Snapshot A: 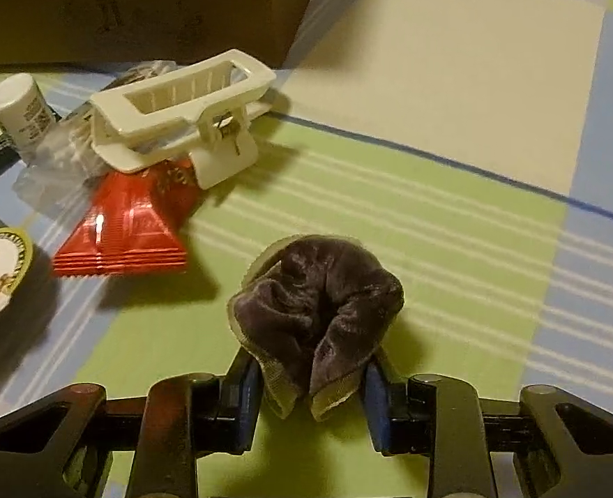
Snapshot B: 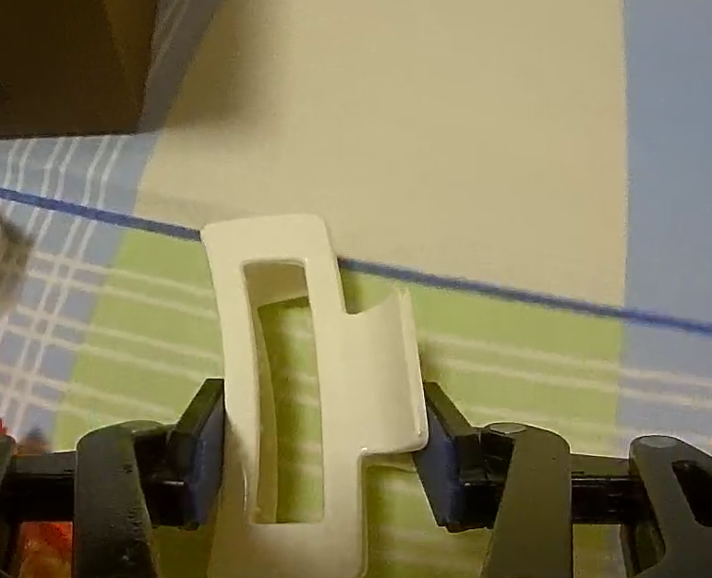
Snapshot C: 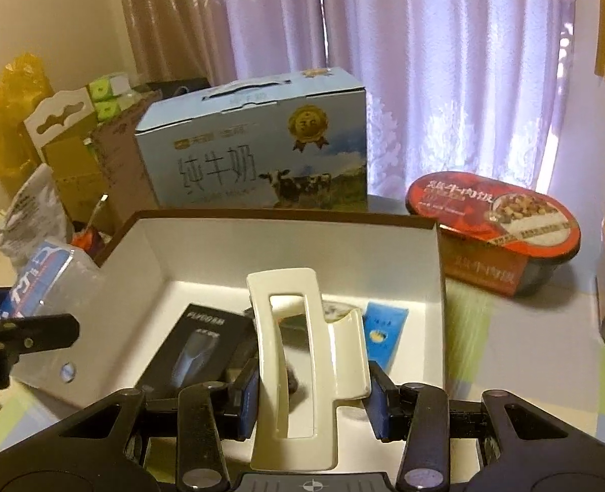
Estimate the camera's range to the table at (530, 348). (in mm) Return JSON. {"result_mm": 336}
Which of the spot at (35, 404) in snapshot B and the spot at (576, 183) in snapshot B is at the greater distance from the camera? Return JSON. {"result": "spot at (576, 183) in snapshot B"}
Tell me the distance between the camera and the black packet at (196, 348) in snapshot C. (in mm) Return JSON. {"result_mm": 339}
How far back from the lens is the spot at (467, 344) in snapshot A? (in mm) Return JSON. {"result_mm": 174}
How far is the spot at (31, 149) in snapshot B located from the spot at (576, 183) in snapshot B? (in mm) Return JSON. {"result_mm": 170}
